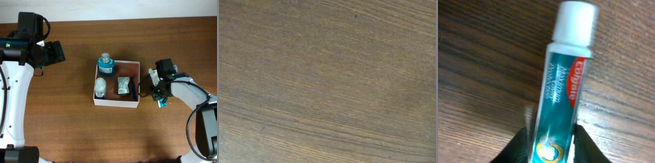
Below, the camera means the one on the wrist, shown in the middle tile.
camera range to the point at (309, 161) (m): 0.361
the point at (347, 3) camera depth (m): 0.364
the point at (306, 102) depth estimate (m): 0.365
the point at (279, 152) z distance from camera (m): 0.366
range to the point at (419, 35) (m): 0.349
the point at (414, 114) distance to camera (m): 0.345
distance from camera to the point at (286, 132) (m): 0.366
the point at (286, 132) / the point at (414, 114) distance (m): 0.161
